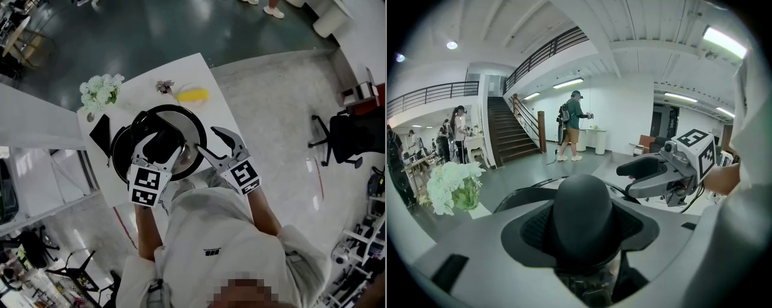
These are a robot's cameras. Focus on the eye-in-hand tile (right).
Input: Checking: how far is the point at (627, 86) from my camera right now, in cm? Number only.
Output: 213.6
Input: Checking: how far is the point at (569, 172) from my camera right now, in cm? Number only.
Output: 178.9
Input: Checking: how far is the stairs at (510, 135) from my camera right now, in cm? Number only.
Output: 244.0
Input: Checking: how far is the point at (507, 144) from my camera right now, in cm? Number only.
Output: 220.5
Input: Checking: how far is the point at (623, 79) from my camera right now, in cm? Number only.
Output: 209.8
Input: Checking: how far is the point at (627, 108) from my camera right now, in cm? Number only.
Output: 234.9
